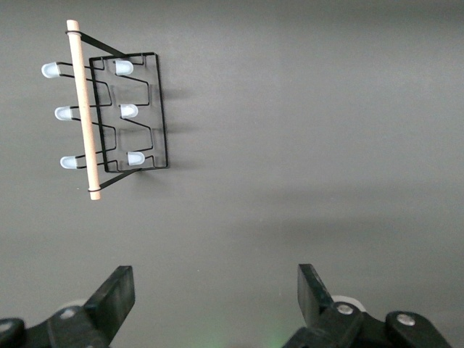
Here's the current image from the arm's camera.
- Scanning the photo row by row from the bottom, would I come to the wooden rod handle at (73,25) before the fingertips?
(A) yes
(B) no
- (B) no
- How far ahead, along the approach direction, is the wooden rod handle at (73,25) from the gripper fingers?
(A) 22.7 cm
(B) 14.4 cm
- (A) 22.7 cm
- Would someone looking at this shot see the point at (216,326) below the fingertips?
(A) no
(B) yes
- (B) yes
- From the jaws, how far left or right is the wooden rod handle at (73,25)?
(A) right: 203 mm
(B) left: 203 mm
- (B) left: 203 mm
